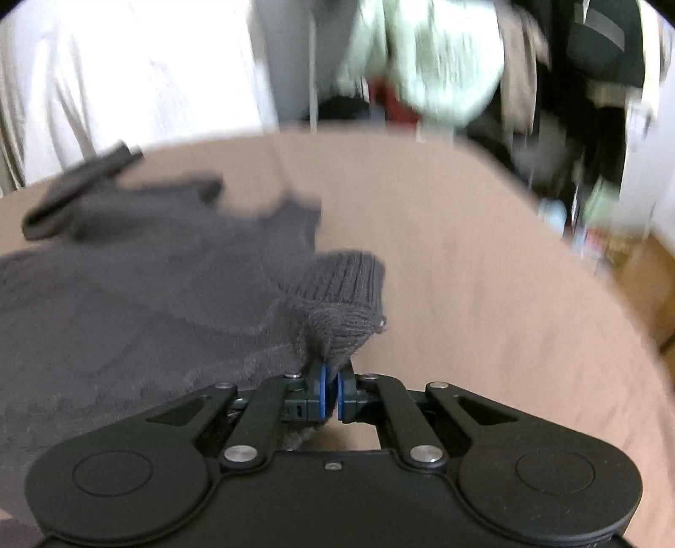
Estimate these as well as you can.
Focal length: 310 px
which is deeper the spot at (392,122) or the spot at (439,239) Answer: The spot at (392,122) lies farther out.
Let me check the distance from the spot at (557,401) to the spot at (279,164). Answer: Just about 41.4 cm.
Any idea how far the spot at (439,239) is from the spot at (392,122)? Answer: I get 81.9 cm.
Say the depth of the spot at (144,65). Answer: Approximately 60.1 cm.
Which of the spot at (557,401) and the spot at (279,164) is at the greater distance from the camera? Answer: the spot at (279,164)
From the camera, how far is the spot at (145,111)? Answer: 67.1 cm.
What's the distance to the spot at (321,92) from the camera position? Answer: About 87.2 cm from the camera.
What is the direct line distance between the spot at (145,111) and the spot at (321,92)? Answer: My estimate is 55.3 cm.
